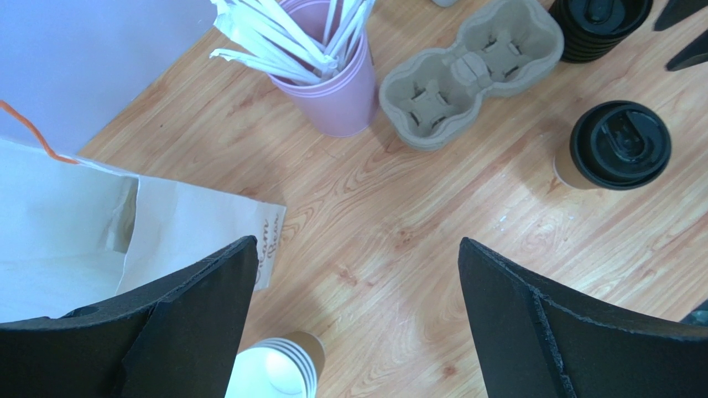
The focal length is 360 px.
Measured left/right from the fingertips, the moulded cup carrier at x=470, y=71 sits 12.5 centimeters to the right.
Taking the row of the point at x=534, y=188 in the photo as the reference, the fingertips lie below it.
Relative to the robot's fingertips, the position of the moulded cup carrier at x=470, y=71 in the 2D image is higher.
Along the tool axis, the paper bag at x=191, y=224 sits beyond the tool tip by 9.0 centimeters.
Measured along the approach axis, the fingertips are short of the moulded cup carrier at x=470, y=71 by 29.7 centimeters.
